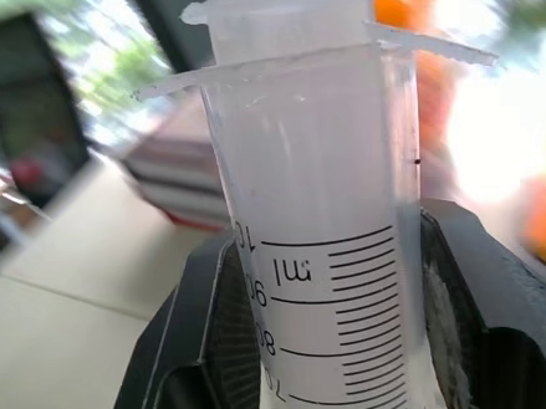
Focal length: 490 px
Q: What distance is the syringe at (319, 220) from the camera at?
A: Approx. 76 mm
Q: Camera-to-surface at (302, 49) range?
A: Approx. 71 mm
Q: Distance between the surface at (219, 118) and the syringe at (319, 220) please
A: Approx. 22 mm
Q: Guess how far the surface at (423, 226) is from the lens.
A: Approx. 86 mm
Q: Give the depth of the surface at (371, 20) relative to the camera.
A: Approx. 72 mm
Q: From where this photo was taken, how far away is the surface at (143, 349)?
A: Approx. 67 mm
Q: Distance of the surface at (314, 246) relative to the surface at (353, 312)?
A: Approx. 13 mm
